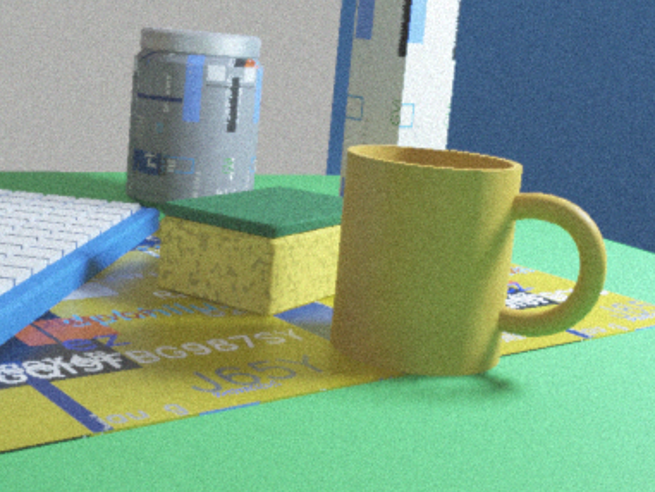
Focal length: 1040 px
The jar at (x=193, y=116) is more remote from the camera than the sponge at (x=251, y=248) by 20.9 centimetres.
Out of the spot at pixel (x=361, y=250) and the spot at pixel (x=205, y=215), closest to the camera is the spot at pixel (x=361, y=250).
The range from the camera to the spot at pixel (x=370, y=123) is 57.3 centimetres.
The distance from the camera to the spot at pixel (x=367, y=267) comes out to 39.5 centimetres.
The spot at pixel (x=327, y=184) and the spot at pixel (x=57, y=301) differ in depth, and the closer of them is the spot at pixel (x=57, y=301).
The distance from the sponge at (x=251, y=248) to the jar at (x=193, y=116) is 23.1 centimetres.
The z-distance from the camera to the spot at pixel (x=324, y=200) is 51.6 centimetres.
